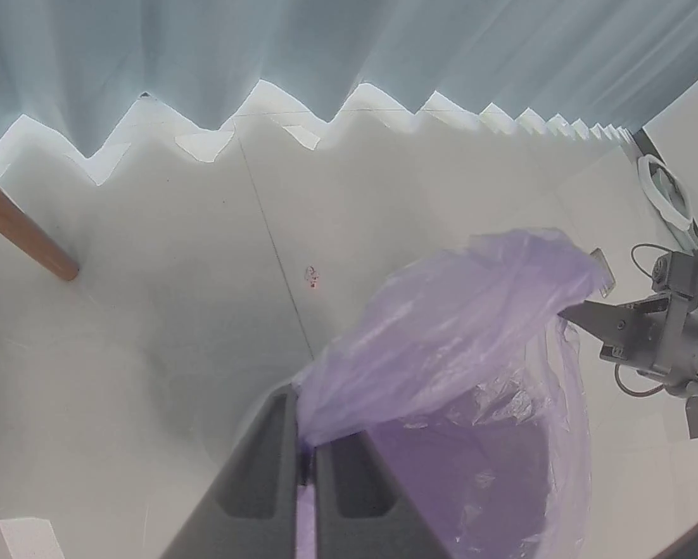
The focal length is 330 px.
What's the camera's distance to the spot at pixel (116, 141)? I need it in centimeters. Around 37.0 centimeters
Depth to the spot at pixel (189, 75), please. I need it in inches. Around 12.7 inches
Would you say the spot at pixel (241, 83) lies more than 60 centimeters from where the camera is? No
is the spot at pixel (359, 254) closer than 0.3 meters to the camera No
